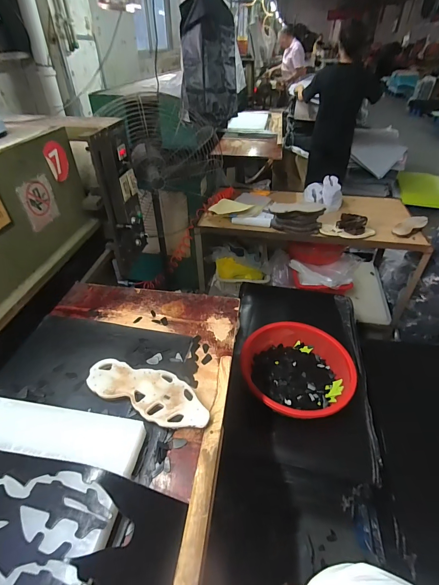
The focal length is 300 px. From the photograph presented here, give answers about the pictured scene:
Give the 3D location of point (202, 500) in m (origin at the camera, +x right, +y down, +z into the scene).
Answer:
(-0.026, 0.331, 0.478)

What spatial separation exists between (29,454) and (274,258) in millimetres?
1644

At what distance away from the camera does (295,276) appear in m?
1.861

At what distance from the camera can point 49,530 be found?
422 mm

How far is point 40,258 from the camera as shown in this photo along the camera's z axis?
794 millimetres

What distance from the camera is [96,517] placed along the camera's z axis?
43.3cm

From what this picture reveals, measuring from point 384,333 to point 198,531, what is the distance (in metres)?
1.741

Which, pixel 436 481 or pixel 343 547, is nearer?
pixel 343 547

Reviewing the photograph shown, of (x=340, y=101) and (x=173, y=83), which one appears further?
(x=340, y=101)

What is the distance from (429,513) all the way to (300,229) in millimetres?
1521

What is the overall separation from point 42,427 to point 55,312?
0.386m

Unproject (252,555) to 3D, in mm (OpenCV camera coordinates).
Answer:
(122, 979, 1111)

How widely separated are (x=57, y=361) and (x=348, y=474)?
91.4 cm

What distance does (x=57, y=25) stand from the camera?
6.750 ft

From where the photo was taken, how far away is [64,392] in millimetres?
642

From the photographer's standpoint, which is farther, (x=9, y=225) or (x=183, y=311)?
(x=183, y=311)

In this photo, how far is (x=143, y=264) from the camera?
212.5 cm

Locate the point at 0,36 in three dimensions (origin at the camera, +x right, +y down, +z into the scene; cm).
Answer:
(-141.8, -165.5, 200.1)

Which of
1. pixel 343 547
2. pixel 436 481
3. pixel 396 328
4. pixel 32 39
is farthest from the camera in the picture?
pixel 32 39

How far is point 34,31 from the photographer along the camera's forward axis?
2042 millimetres

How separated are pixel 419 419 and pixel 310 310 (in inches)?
32.93

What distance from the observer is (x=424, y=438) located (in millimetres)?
1524

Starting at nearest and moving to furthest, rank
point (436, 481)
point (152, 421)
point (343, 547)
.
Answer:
point (152, 421)
point (343, 547)
point (436, 481)
